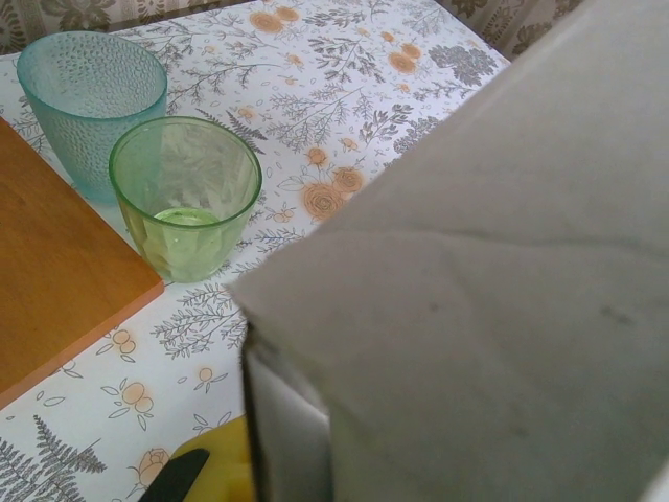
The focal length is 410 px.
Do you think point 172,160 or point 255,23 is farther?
point 255,23

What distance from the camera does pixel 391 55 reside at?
1.779 ft

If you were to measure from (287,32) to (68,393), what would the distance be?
17.45 inches

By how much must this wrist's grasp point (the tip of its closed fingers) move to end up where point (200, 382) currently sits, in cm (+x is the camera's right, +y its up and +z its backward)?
(-9.1, -5.0, -16.9)

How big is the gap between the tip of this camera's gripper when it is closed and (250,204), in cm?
16.1

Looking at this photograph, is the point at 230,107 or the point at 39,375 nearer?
the point at 39,375

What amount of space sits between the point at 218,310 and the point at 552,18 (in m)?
0.678

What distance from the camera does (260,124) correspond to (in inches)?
15.68

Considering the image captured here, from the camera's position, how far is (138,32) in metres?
0.407

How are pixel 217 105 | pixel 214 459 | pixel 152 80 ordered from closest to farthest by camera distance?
1. pixel 214 459
2. pixel 152 80
3. pixel 217 105

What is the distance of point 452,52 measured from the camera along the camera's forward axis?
604 mm

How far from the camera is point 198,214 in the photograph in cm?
31.9

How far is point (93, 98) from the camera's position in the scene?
0.920 feet

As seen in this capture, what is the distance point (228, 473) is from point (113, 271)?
0.241 meters

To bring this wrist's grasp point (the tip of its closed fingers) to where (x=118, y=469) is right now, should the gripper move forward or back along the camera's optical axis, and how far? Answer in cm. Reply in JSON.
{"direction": "forward", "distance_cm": 13.2}

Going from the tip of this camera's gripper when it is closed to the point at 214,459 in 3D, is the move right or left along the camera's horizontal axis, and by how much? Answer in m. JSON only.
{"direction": "left", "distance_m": 0.021}

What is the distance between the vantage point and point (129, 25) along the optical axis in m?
0.421

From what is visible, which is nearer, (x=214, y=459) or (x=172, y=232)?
(x=214, y=459)

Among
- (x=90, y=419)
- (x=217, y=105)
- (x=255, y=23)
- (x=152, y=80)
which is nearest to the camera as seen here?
(x=90, y=419)

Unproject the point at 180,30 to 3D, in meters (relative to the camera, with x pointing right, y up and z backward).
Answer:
(-0.168, 0.235, -0.429)

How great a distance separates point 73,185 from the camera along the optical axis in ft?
0.981

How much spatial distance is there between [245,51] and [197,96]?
0.098 metres

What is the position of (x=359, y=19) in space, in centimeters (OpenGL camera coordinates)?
(2.9, 32.4, -56.3)

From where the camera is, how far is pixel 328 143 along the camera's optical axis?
41.6 centimetres

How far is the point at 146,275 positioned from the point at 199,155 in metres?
0.087

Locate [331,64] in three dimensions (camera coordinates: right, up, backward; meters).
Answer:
(-0.007, 0.225, -0.488)

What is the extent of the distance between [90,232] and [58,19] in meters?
0.240
